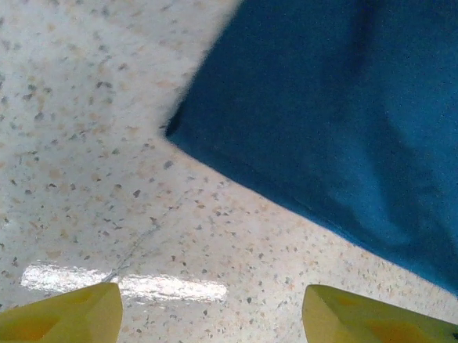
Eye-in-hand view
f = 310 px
Side offset from my fingertips to the navy cloth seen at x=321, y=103? Answer in cm. Tell me briefly.
=> 5.5cm to the right, roughly.
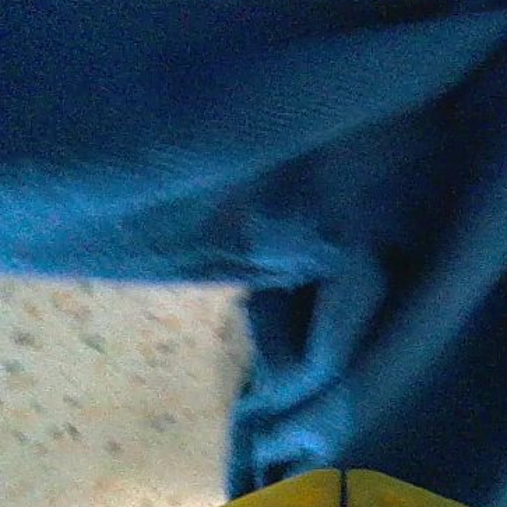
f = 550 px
Side offset from my fingertips to the navy cloth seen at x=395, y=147? Answer in cm. Tell me briefly.
=> 1.0cm to the right, roughly.
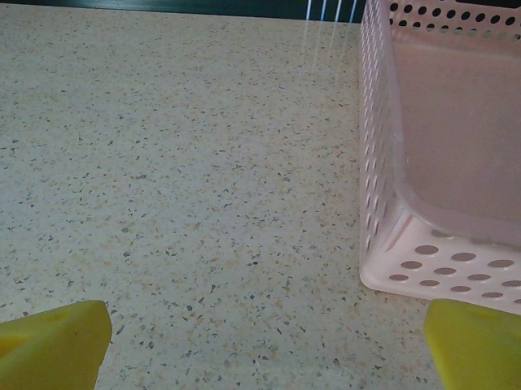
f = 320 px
Side offset from my fingertips to the pink basket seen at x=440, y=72? Answer in cm. Tell me briefly.
=> 18.1cm to the right, roughly.
